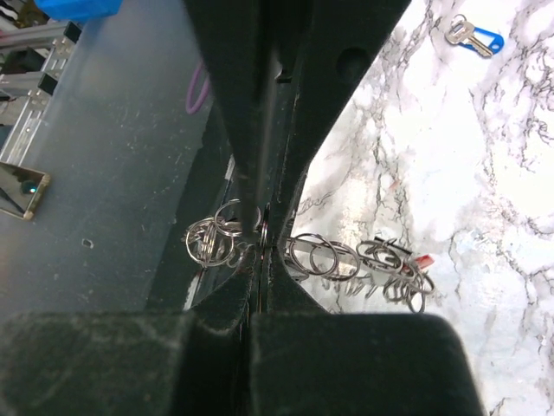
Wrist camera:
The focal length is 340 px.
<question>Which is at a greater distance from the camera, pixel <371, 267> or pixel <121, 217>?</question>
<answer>Pixel <121, 217> is more distant.</answer>
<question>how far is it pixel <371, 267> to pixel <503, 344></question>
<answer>About 11.1 cm apart.</answer>
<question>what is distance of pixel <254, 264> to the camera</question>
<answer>12.1 cm from the camera.</answer>
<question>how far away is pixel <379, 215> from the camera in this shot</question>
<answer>Roughly 31.8 cm from the viewpoint.</answer>
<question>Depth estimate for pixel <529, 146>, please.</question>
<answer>The camera is 28.6 cm from pixel <529, 146>.</answer>
